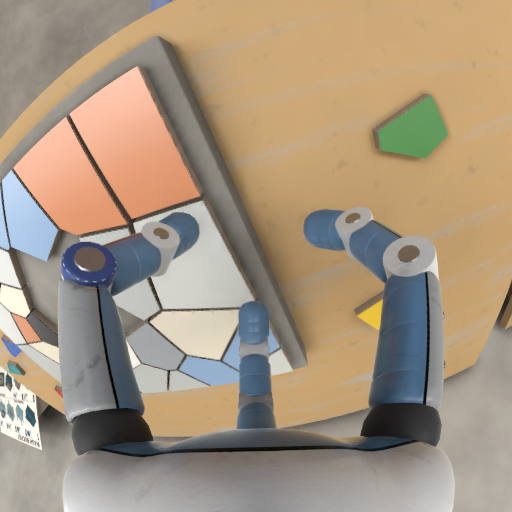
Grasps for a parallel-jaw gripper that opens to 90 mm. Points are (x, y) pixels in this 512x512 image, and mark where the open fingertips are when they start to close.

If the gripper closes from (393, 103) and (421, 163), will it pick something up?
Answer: Yes

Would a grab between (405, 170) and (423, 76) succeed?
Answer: Yes

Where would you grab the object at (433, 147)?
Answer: [[390, 98], [424, 166]]

